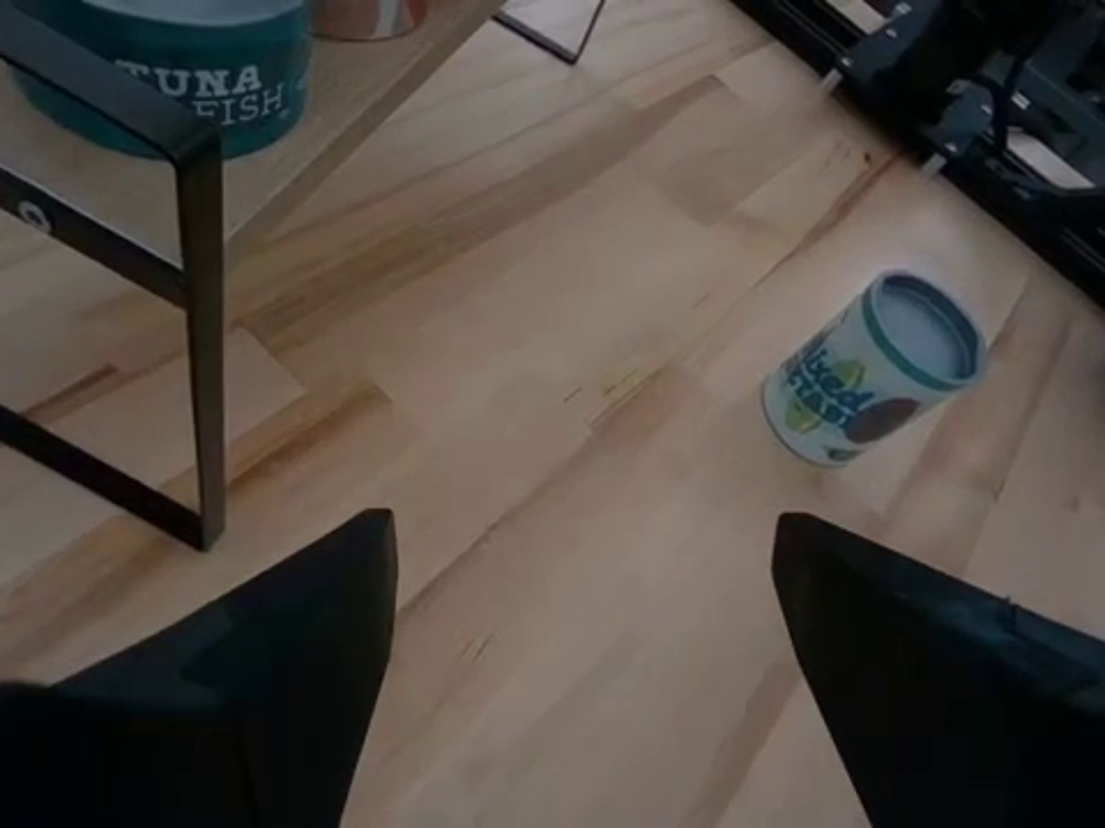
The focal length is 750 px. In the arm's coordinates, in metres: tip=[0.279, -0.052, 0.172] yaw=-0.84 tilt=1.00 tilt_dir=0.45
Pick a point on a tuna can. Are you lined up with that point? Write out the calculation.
Tuna can: at (183, 72)
Going straight down, the gripper lands at: (343, 758)
Offset right in the image ≈ -0.079 m
Offset up in the image ≈ 0.093 m
Image right, in the arm's axes = (cos(yaw), sin(yaw)) = (cos(-0.84), sin(-0.84)) = (0.667, -0.745)
Image up, in the arm's axes = (-sin(yaw), cos(yaw)) = (0.745, 0.667)
Move = offset right · image right + offset up · image up = -0.079 · (0.667, -0.745) + 0.093 · (0.745, 0.667) = (0.017, 0.121) m
Goal = tip + move = (0.279, -0.052) + (0.017, 0.121) = (0.296, 0.069) m
Distance to move = √(0.017² + 0.121²) = 0.122 m
Lined up (within 0.02 m)? 0.122 ≥ 0.02, so no
